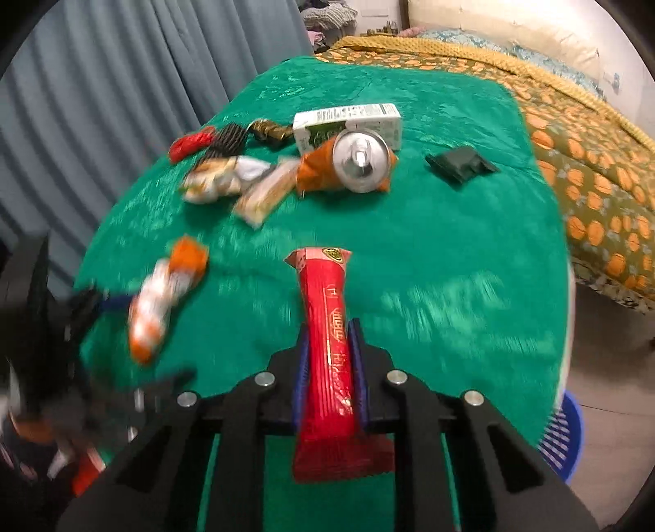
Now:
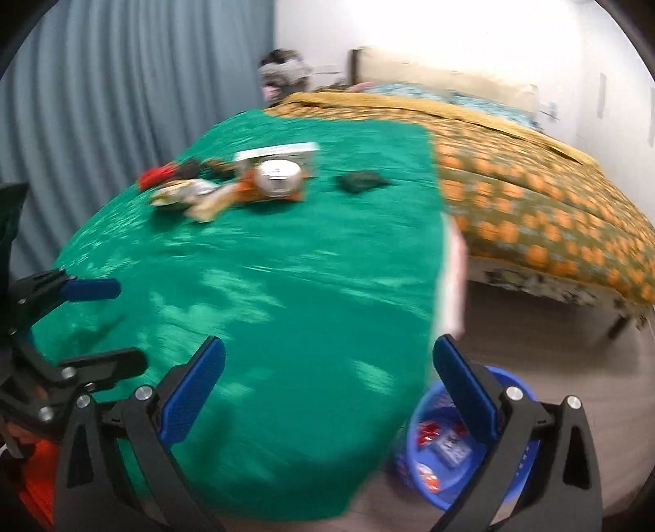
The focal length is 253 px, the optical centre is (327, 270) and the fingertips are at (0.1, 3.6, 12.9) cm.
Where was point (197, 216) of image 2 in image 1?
[244, 216]
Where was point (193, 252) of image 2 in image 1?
[246, 276]
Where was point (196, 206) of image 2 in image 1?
[241, 200]
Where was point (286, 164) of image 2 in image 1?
[369, 143]
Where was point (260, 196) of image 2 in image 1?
[332, 186]
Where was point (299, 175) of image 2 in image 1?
[385, 157]
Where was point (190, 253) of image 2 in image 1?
[241, 278]
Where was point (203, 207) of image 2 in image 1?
[252, 203]
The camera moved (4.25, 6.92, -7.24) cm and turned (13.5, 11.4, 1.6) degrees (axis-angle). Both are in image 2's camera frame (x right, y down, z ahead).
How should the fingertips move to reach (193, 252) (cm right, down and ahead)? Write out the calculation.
Same point in image 1: (246, 276)
Lens distortion: significant, but it mostly cancels in the depth
With the camera's turn undone = (246, 276) rotated by (-13.5, -11.4, -1.6) degrees = (182, 344)
Disparity in y = 344 - 252 = 92 px
Pixels from centre = 344 - 270 = 74 px
Depth = (focal length * move down - pixels from centre * move ahead) / disparity = (253 * 6.92 - 74 * (-7.24)) / 92 = (1750.76 - (-535.76)) / 92 = 2286.52 / 92 = 24.9 cm
Right of the camera: about -14.6 cm
Down from the camera: about -2.0 cm
Offset = (right, down, depth) - fingertips = (-14.6, -2.0, 24.9) - (0.1, 3.6, 12.9) = (-14.7, -5.6, 12.0) cm
Between the fingers? no
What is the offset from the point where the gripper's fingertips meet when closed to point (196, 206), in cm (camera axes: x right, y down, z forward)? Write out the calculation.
Same point in image 1: (241, 200)
Lens distortion: too large to triangulate
Estimated depth: about 28.0 cm
Right of the camera: about -16.5 cm
Down from the camera: about -8.1 cm
Offset = (right, down, depth) - fingertips = (-16.5, -8.1, 28.0) - (0.1, 3.6, 12.9) = (-16.6, -11.7, 15.1) cm
Between the fingers? no
